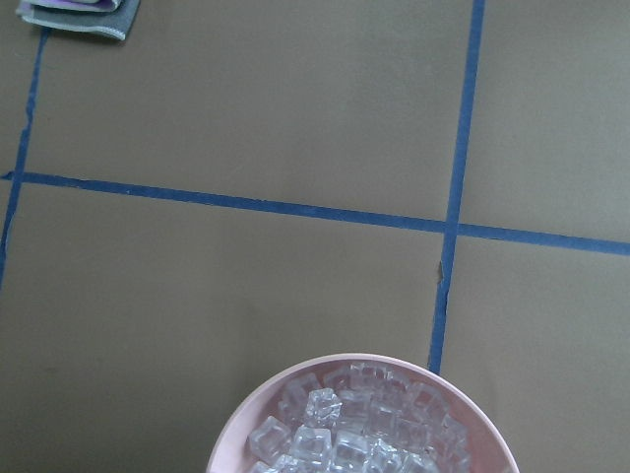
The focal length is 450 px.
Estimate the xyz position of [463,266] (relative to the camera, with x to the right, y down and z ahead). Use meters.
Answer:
(0.122, 0.026, 0.378)

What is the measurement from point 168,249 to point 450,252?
0.809 ft

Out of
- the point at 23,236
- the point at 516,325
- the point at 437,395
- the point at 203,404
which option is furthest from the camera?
the point at 23,236

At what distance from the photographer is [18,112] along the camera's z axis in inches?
17.32

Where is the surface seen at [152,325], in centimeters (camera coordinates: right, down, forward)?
(-14.6, 8.1, 40.6)

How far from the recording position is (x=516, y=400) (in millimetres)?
365

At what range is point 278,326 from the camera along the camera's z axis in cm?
39.2

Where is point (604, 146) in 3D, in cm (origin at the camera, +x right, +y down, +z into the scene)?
(23.7, -7.3, 37.2)

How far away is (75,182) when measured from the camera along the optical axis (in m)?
0.427

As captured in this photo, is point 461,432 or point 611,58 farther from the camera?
point 611,58

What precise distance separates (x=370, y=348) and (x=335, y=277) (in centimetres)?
6.6

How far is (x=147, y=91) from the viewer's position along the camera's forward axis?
0.426 meters

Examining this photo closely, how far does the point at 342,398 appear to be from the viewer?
1.079 feet

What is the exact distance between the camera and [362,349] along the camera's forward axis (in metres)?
0.382

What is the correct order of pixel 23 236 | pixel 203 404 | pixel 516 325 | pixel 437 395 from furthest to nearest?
pixel 23 236 → pixel 203 404 → pixel 516 325 → pixel 437 395

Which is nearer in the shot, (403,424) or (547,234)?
(403,424)

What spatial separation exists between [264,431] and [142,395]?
129mm

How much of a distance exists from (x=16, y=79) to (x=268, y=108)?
25.5 cm

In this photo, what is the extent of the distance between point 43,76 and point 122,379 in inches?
11.78

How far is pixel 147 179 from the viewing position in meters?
0.418

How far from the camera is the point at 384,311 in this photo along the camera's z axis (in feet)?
1.256

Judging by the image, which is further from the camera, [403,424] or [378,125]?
[378,125]

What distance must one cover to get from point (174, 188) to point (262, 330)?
15.1cm
